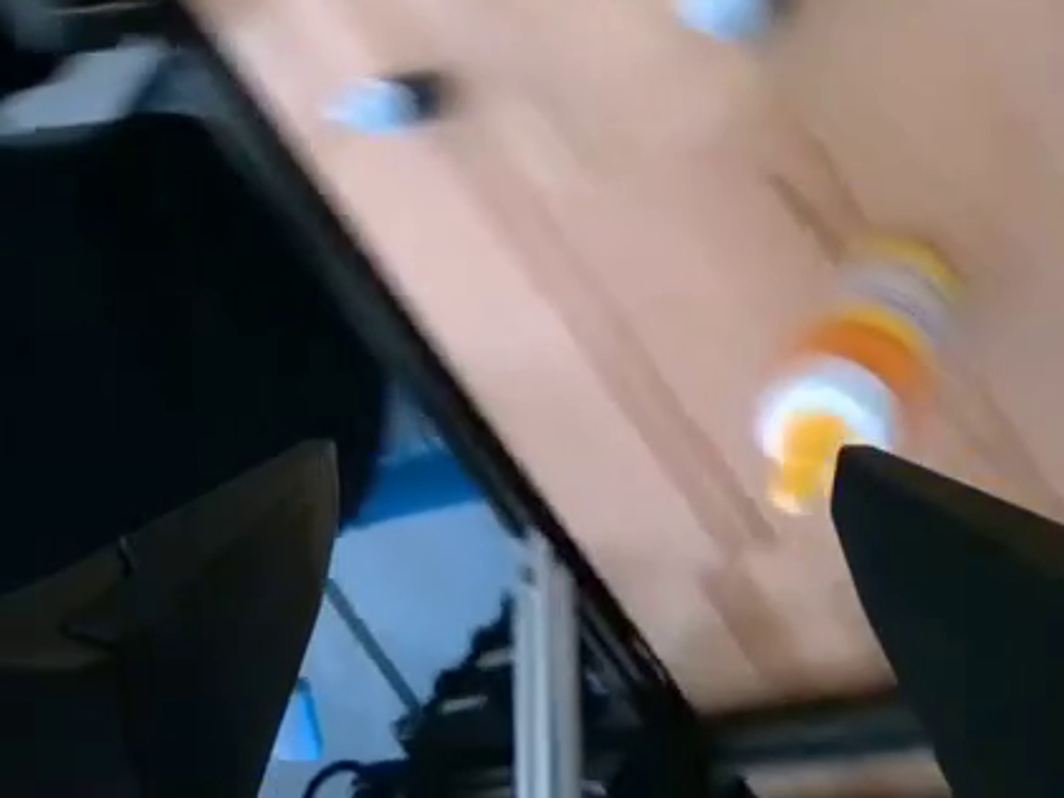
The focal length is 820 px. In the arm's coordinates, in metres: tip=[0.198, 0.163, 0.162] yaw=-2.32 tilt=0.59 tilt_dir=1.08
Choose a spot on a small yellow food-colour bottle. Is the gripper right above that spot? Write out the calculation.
Small yellow food-colour bottle: pixel (842, 397)
Going straight down, the gripper lands at: (882, 163)
Gap right in the picture ~ 0.016 m, ignoring height (the point only appears left of the landing spot because of the viewpoint)
Gap up in the picture ~ -0.026 m
Picture right, in the arm's axes = (cos(yaw), sin(yaw)) = (cos(-2.32), sin(-2.32)) = (-0.681, -0.732)
Picture up, in the arm's axes = (-sin(yaw), cos(yaw)) = (0.732, -0.681)
Move = gap right * picture right + gap up * picture up = 0.016 * (-0.681, -0.732) + (-0.026) * (0.732, -0.681) = (-0.030, 0.006) m
Goal = tip + move = (0.198, 0.163) + (-0.030, 0.006) = (0.168, 0.169) m
Distance to move = sqrt((-0.030)**2 + 0.006**2) = 0.031 m
Lined up (within 0.02 m)? 0.031 >= 0.02, so no
